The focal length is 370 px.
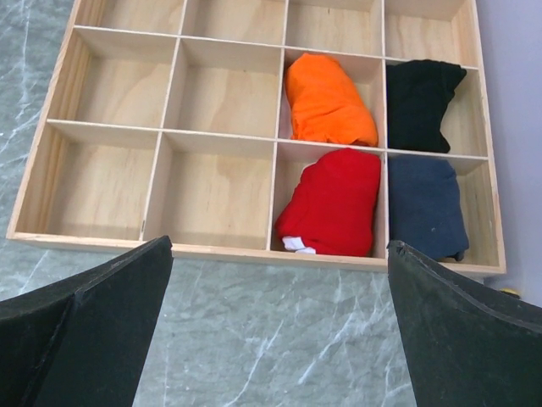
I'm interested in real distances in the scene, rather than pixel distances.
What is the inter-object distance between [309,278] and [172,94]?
232 mm

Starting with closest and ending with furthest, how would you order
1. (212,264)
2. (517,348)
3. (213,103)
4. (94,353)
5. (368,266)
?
(517,348)
(94,353)
(368,266)
(212,264)
(213,103)

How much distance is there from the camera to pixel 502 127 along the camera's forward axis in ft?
1.283

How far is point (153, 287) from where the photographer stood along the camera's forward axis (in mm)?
133

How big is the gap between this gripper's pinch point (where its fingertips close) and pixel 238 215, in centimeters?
23.6

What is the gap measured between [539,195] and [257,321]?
0.295 meters

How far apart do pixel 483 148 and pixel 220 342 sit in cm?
32.9

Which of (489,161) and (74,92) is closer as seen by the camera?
(489,161)

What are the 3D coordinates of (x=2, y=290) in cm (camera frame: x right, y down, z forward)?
(-25.3, 8.2, 35.8)

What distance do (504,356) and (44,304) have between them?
9.4 centimetres

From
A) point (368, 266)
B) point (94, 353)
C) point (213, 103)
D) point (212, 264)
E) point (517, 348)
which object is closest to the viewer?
point (517, 348)

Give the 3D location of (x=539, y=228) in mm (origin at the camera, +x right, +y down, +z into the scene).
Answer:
(253, 24, 330)

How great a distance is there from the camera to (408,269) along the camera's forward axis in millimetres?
118

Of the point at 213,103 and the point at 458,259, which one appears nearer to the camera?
the point at 458,259

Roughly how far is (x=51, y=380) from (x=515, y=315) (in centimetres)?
9.5

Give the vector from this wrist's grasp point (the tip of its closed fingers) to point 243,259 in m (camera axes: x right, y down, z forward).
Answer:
(-0.028, 0.034, 0.198)

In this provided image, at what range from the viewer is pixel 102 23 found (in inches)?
17.24

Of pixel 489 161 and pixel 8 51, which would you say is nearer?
pixel 489 161

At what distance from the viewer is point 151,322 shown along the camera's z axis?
0.431 feet

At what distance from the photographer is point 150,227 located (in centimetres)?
34.2

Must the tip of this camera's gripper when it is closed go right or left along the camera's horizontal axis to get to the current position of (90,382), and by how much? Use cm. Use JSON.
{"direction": "left", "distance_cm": 4.7}

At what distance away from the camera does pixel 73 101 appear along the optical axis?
0.394 meters

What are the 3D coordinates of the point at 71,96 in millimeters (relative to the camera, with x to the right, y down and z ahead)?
(-206, -111, 390)

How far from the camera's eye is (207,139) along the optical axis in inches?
14.41

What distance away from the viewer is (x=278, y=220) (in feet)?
1.182

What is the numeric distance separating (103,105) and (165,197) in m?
0.130

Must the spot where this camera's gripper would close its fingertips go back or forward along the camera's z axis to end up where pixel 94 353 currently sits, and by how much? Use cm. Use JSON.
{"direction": "back", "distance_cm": 5.4}
